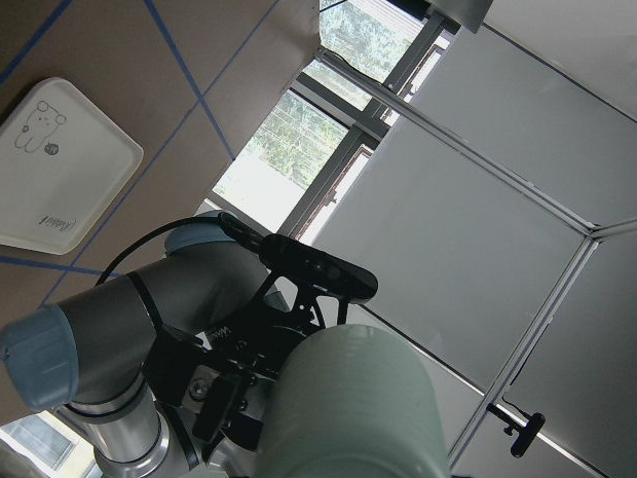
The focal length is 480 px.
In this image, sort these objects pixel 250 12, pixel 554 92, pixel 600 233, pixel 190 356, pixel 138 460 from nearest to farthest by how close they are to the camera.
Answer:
1. pixel 190 356
2. pixel 138 460
3. pixel 250 12
4. pixel 600 233
5. pixel 554 92

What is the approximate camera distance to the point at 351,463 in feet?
0.520

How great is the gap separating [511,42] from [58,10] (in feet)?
8.258

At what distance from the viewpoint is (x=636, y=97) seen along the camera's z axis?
7.762ft

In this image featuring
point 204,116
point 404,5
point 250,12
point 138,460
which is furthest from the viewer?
point 404,5

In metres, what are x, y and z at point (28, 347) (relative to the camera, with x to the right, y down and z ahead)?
(-0.216, 0.081, 0.353)

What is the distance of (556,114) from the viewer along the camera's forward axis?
8.069 ft

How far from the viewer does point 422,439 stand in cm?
17.2

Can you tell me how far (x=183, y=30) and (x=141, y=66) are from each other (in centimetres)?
9.1

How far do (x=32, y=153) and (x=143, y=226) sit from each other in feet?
1.480

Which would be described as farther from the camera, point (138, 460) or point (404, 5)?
point (404, 5)

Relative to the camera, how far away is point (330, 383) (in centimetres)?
19.1

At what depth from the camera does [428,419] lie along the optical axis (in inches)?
7.24

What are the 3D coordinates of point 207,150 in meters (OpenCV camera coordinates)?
(-0.253, -0.201, 1.082)

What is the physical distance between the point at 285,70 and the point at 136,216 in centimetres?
52.6

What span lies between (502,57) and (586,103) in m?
0.486

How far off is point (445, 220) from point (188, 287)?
2049 millimetres

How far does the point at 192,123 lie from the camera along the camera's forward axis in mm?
935

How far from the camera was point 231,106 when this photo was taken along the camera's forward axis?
104.5 centimetres

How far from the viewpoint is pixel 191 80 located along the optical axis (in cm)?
82.7

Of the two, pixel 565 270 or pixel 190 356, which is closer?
pixel 190 356

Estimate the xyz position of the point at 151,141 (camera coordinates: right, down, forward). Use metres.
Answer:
(-0.295, -0.173, 0.840)
